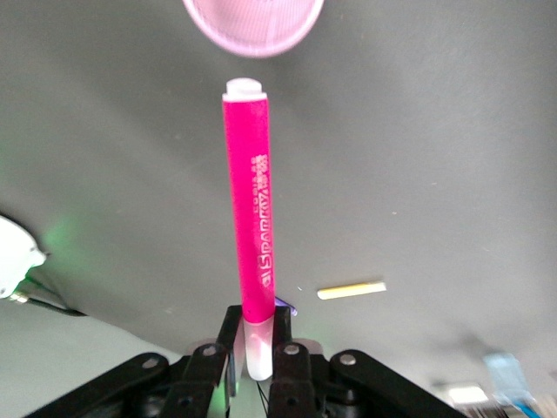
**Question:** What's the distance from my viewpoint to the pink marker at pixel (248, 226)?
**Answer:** 123 mm

